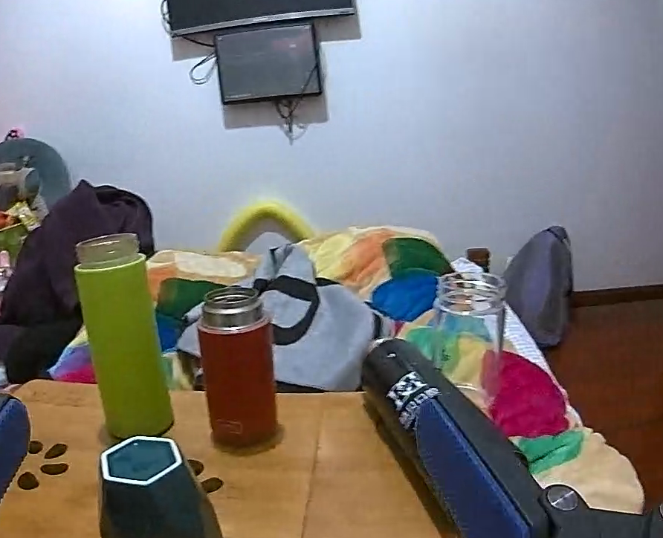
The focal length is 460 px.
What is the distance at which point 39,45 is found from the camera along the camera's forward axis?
1.613 m

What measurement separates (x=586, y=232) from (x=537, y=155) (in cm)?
43.9

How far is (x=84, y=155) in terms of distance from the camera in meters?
1.791

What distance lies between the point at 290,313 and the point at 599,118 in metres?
1.836

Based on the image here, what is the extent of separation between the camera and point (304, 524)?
279mm

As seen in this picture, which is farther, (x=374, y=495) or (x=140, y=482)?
(x=374, y=495)

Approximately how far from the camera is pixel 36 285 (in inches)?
38.02

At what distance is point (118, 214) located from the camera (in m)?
1.107

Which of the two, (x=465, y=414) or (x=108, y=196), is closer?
(x=465, y=414)

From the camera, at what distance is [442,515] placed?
0.283m

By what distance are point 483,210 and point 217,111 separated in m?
1.178

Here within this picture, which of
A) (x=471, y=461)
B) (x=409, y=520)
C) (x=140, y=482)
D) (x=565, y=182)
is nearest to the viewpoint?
(x=471, y=461)

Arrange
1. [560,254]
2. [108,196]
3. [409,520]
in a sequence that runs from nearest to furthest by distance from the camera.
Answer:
[409,520] < [108,196] < [560,254]

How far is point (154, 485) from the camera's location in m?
0.193

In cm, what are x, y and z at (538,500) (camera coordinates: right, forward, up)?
(4.4, 7.6, -4.4)

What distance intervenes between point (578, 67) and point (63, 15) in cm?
230.1

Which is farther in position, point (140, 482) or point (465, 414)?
point (140, 482)

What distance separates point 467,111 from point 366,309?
4.569 ft

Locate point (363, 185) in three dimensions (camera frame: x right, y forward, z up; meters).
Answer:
(0.135, 1.857, 0.337)

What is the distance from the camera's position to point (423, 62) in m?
1.694

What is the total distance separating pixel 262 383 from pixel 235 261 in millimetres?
810

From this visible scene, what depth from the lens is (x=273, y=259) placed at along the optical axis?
0.812 meters

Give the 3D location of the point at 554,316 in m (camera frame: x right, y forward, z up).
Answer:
(0.902, 1.679, -0.180)
